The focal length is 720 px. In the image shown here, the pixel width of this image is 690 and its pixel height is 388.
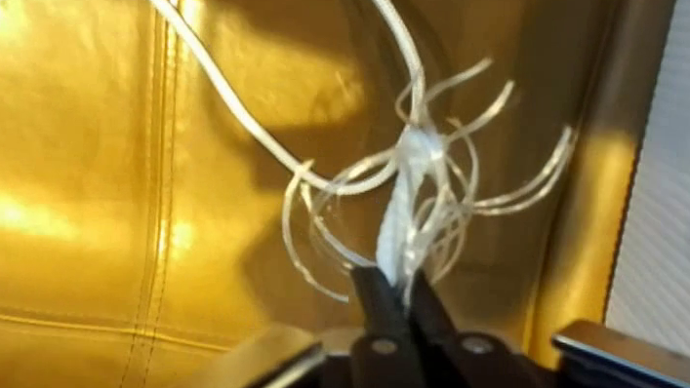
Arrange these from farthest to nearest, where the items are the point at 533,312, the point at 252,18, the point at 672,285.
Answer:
the point at 533,312
the point at 252,18
the point at 672,285

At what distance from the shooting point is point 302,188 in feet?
1.244

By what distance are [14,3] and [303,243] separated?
0.193 m

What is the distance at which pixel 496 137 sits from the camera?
37.2 cm

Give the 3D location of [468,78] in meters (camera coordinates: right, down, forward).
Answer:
(0.060, -0.056, 0.366)

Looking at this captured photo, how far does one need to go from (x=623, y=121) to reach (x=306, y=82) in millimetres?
154

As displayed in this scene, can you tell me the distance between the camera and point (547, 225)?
1.258 feet

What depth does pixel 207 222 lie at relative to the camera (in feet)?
1.259

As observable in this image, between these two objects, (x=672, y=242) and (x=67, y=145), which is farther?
(x=67, y=145)

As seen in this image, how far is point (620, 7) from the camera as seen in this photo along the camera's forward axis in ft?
1.175

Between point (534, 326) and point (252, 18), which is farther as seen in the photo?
point (534, 326)

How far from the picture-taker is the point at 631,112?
363 millimetres

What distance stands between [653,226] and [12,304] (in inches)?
12.75

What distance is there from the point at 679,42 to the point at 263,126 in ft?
0.632

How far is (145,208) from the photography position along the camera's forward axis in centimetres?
38.2

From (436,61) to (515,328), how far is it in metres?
0.148

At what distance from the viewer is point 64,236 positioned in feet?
1.252

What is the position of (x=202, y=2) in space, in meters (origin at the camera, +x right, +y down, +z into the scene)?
(-0.072, -0.095, 0.358)

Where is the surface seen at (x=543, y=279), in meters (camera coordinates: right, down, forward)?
(0.104, 0.046, 0.391)

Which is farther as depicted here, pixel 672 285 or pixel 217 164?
pixel 217 164

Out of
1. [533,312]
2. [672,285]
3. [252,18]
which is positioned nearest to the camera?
[672,285]

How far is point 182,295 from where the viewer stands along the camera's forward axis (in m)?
0.387

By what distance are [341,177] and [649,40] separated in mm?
157
